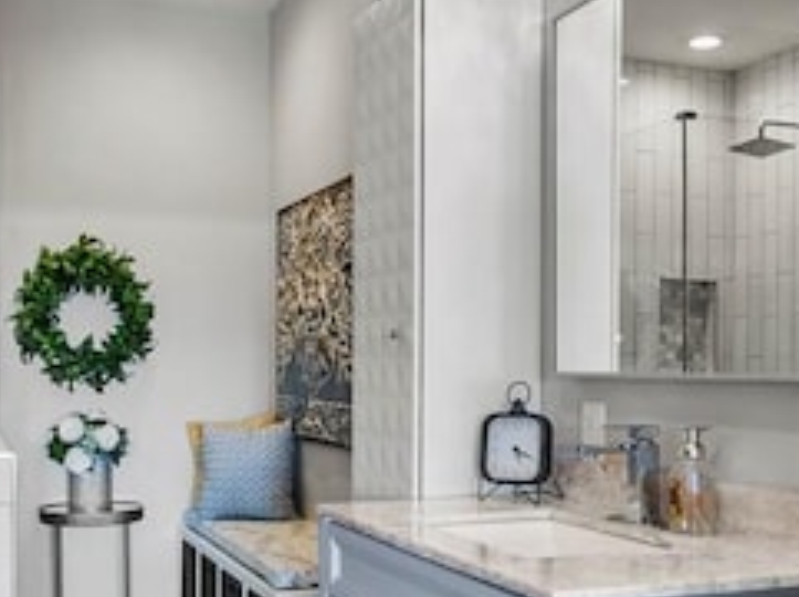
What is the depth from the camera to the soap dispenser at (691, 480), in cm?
202.7
